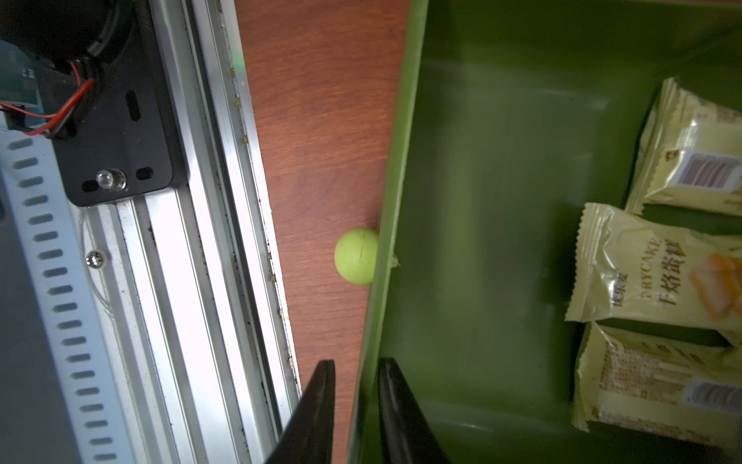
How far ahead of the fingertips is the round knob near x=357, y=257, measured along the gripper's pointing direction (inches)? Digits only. 1.4
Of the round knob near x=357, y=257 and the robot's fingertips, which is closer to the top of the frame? The round knob near x=357, y=257.
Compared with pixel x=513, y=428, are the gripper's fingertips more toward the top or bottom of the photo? Top.
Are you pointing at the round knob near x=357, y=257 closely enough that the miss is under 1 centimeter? No.
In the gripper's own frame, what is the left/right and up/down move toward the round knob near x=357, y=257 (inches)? 0.1 left, 1.0 up
